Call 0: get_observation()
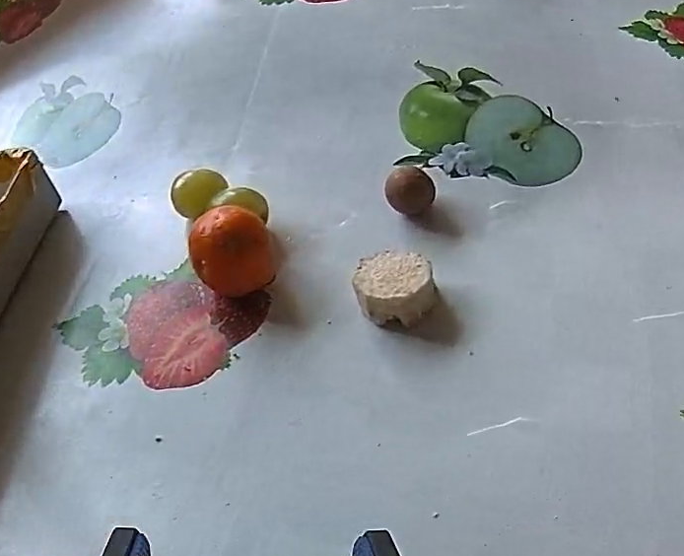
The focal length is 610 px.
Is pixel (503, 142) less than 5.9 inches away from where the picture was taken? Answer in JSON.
{"result": false}
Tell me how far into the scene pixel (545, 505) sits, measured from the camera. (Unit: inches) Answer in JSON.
{"result_in": 6.6}
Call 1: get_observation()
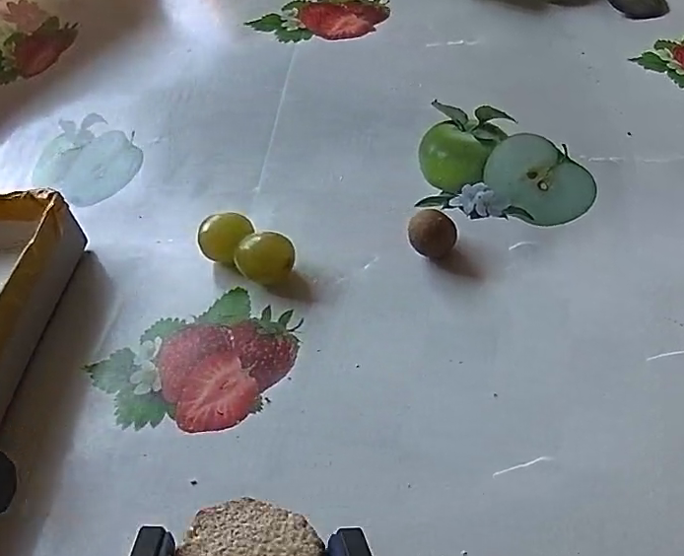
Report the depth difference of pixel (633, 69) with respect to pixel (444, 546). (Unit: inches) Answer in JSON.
{"result_in": 6.4}
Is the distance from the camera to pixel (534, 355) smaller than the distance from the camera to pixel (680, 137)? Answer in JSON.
{"result": true}
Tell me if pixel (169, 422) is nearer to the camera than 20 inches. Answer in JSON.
{"result": true}
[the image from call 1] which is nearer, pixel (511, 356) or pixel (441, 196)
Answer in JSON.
{"result": "pixel (511, 356)"}
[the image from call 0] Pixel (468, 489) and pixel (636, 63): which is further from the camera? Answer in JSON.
{"result": "pixel (636, 63)"}
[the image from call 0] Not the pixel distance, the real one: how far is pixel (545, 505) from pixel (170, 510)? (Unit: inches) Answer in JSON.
{"result_in": 4.8}
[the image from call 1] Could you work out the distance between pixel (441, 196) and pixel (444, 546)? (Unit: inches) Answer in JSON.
{"result_in": 6.7}
